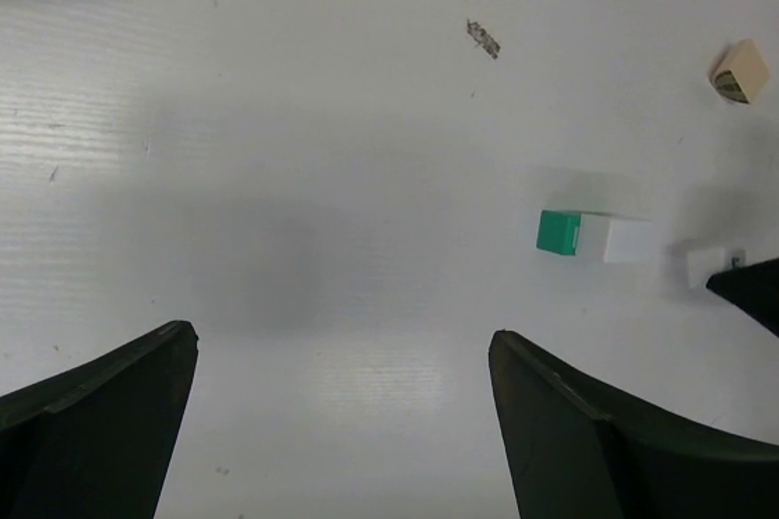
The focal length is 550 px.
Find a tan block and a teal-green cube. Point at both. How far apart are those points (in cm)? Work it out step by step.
Tan block: at (742, 76), depth ~ 42.9 cm
Teal-green cube: at (559, 226), depth ~ 39.9 cm
Gap in the image plane ~ 19.9 cm
Depth gap = 42.9 - 39.9 = 3.0 cm
Distance = sqrt(gap in the image plane**2 + depth gap**2) = sqrt(19.9**2 + 3.0**2) = 20.1 cm
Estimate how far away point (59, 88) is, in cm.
28.3
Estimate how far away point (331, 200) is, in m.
0.35
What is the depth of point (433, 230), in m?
0.38
